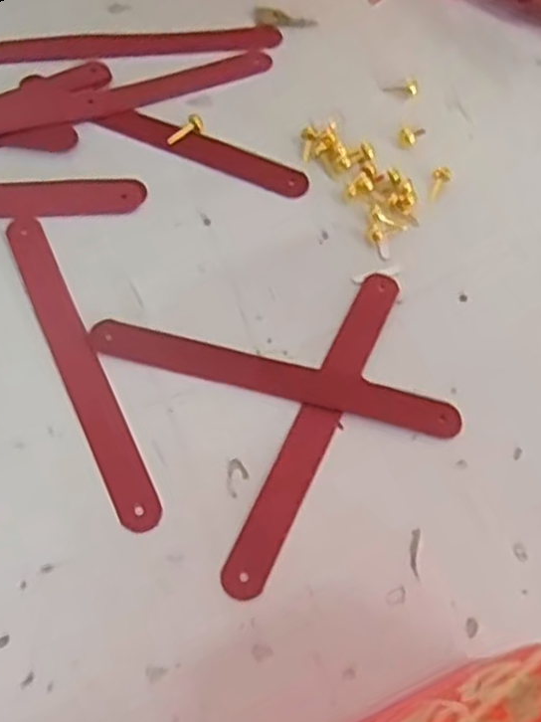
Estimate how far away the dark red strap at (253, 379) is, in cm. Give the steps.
Opposite edges: (90, 332), (462, 423)
Physical span ≈ 13.4 cm
Span in the image = √((462 − 90)² + (423 − 332)²) = 383 px
Focal length ≈ 760 px
Distance from the camera = focal length × physical span / span in the image = 760 × 13.4 / 383 = 26.6 cm
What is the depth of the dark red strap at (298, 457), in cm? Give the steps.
Opposite edges: (384, 274), (232, 598)
Physical span ≈ 12.2 cm
Span in the image = √((384 − 232)² + (598 − 274)²) = 358 px
Distance from the camera = focal length × physical span / span in the image = 760 × 12.2 / 358 = 25.9 cm
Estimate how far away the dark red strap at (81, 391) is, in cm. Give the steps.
Opposite edges: (15, 218), (148, 530)
Physical span ≈ 11.9 cm
Span in the image = √((148 − 15)² + (530 − 218)²) = 339 px
Distance from the camera = focal length × physical span / span in the image = 760 × 11.9 / 339 = 26.7 cm
